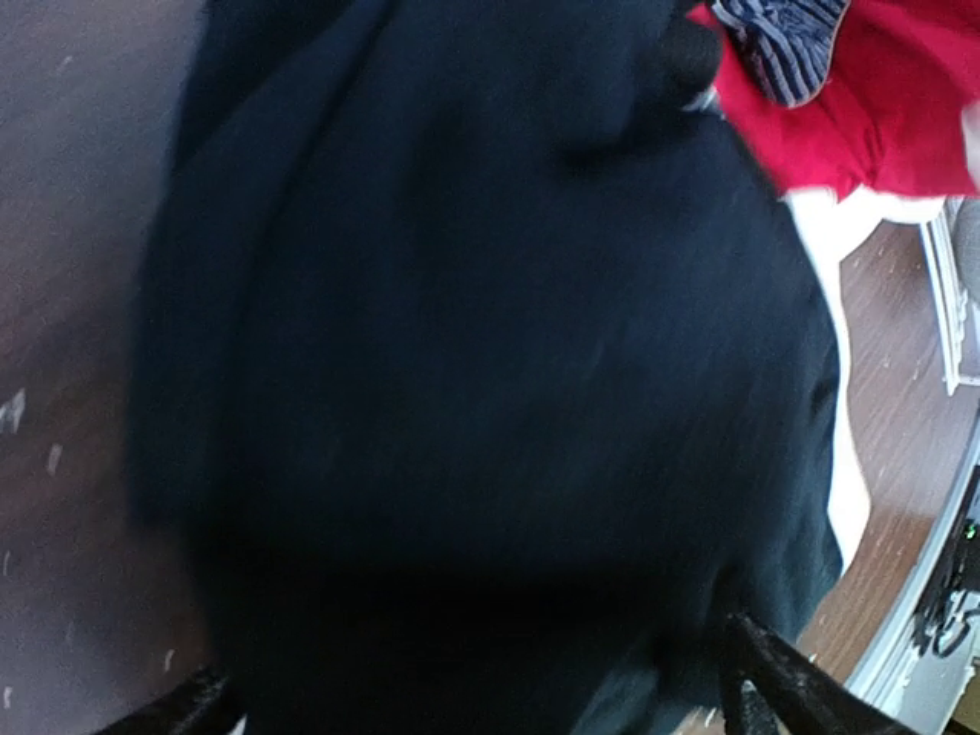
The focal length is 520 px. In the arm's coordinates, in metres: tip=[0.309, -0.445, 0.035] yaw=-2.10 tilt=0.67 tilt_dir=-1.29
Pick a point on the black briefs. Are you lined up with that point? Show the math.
Black briefs: at (490, 351)
Going straight down, the gripper lands at: (461, 604)
Gap right in the image ≈ 0.006 m
Gap up in the image ≈ 0.060 m
Image right, in the arm's axes = (cos(yaw), sin(yaw)) = (cos(-2.10), sin(-2.10)) = (-0.505, -0.863)
Image up, in the arm's axes = (-sin(yaw), cos(yaw)) = (0.863, -0.505)
Move = gap right × image right + gap up × image up = 0.006 × (-0.505, -0.863) + 0.060 × (0.863, -0.505) = (0.049, -0.035) m
Goal = tip + move = (0.309, -0.445) + (0.049, -0.035) = (0.358, -0.480) m
Distance to move = √(0.049² + (-0.035)²) = 0.060 m
Lined up (within 0.02 m)? 0.060 ≥ 0.02, so no
